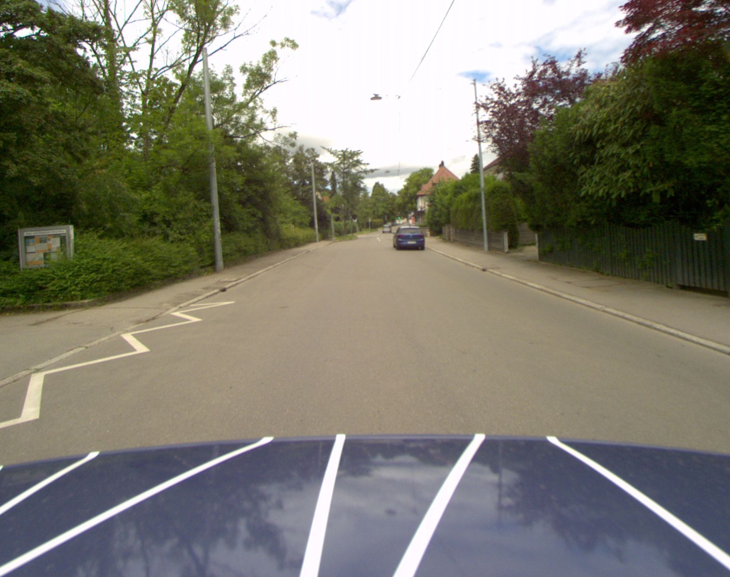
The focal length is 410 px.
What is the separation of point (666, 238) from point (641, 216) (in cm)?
63

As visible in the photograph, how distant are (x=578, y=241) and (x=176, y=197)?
15052 mm

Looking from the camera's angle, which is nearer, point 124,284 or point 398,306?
point 398,306

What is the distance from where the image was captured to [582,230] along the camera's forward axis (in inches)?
437

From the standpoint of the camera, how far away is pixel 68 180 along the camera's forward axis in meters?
9.41

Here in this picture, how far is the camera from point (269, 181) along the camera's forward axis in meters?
22.8

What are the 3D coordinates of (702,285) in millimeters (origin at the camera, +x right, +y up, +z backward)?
(6400, 119, -8277)

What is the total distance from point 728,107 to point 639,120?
1.67 metres

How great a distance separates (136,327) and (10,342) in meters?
1.91

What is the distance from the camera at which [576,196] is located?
10.5 metres

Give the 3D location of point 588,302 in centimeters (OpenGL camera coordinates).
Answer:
(436, -23, -847)

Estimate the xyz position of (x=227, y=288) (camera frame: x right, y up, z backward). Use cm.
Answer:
(-423, 3, -1249)

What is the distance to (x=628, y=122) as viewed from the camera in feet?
25.3

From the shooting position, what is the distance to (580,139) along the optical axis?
30.3ft

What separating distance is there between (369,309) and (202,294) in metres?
5.51

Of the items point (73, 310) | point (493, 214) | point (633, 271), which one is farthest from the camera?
point (493, 214)

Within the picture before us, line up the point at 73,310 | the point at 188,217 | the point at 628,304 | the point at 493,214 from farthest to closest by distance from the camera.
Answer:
the point at 493,214
the point at 188,217
the point at 73,310
the point at 628,304

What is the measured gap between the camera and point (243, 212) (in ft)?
66.4

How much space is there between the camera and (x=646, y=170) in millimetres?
8060

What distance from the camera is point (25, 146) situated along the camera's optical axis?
832 centimetres

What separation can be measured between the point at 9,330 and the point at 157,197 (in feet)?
26.7

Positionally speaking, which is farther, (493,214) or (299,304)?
(493,214)
